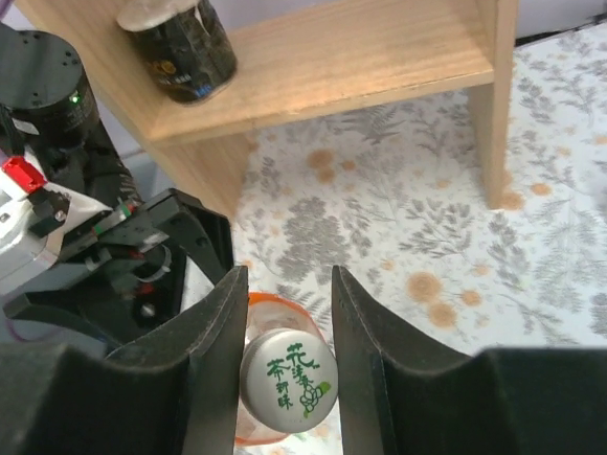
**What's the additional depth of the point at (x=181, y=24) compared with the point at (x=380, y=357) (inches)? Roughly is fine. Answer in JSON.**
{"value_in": 13}

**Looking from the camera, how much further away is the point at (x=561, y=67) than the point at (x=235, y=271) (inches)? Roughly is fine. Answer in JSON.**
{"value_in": 19}

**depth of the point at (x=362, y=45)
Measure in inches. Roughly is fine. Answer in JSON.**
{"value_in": 17}

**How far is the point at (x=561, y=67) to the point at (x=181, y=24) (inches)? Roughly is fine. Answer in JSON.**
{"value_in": 22}

